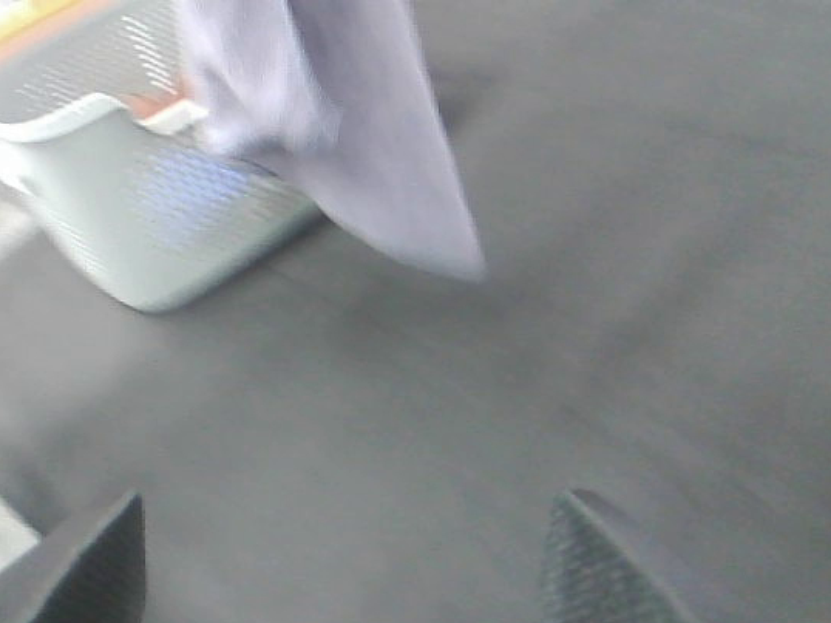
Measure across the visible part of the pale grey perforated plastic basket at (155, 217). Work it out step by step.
Actual span ~ 27.7 cm
Edges: (45, 35), (215, 282)
Span in pixels = sqrt((215 - 45)**2 + (282 - 35)**2) = 300 px
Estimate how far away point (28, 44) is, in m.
0.695
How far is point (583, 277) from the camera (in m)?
0.576
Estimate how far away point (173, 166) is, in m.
0.585
